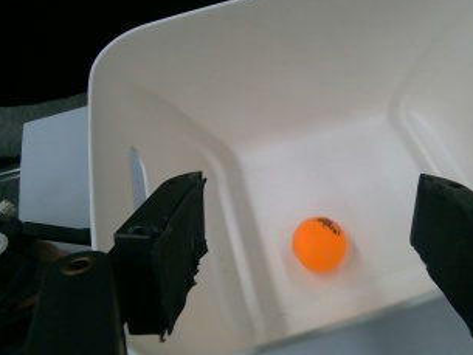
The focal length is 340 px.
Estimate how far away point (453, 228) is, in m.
0.084
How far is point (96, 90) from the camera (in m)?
0.171
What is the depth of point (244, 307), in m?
0.253
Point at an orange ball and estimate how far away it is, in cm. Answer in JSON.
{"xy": [318, 237], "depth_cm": 25.7}
